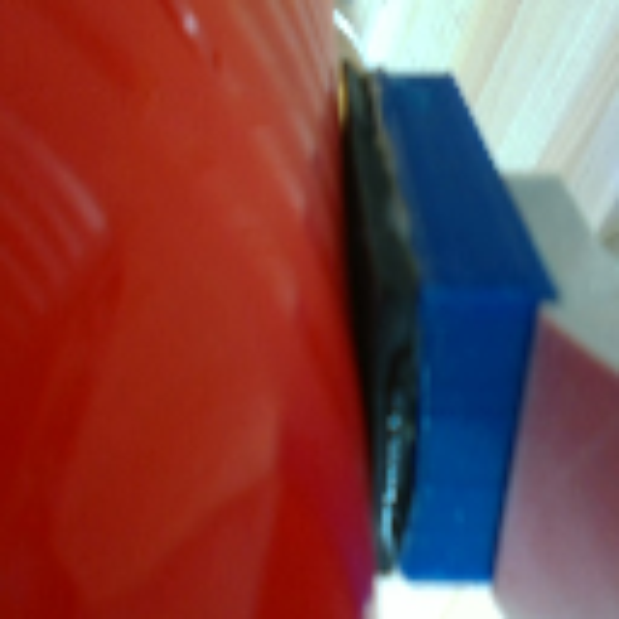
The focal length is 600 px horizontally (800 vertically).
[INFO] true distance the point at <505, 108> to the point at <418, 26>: 7.8 centimeters
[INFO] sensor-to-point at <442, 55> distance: 41.7 centimeters
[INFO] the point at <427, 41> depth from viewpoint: 41.4 centimeters
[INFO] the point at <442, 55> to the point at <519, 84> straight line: 5.8 centimeters
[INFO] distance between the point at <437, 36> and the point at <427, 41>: 0.7 centimeters
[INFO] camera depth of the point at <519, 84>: 42.5 centimeters
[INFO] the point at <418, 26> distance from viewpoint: 41.1 centimeters
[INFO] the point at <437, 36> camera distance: 41.2 centimeters
